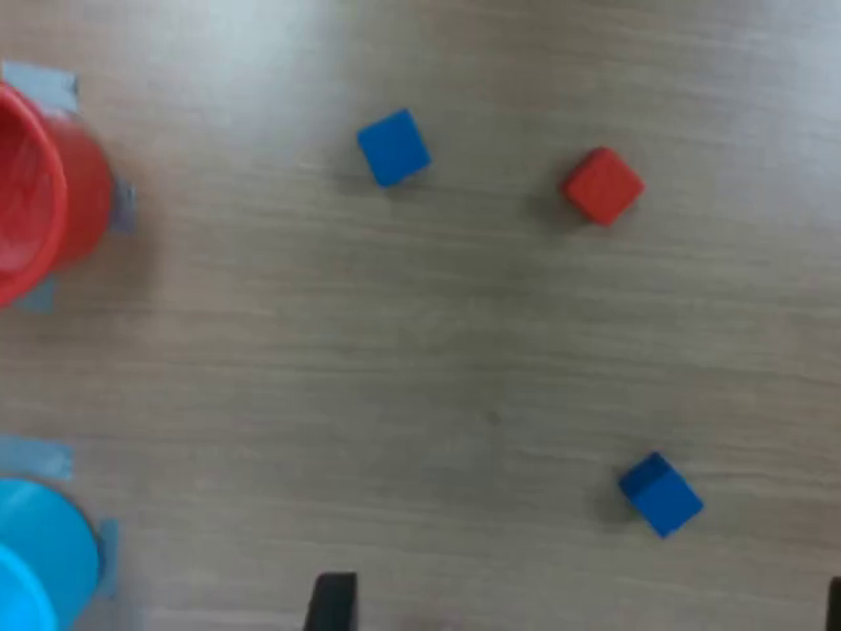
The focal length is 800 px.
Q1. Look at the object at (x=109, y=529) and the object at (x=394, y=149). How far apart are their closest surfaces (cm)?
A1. 21

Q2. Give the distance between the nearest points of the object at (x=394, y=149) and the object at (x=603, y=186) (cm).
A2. 6

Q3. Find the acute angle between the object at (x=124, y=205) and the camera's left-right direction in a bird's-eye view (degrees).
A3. 87

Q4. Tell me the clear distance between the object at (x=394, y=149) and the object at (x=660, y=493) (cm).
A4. 18

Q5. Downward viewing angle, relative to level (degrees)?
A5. 80

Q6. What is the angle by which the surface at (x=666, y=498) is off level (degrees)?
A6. 1

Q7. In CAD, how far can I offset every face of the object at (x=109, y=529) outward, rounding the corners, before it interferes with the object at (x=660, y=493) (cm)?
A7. 25

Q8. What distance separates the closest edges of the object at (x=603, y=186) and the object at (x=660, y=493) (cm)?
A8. 12

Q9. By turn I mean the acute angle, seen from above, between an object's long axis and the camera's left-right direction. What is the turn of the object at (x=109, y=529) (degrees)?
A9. 86

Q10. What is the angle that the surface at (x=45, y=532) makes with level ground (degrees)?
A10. 82

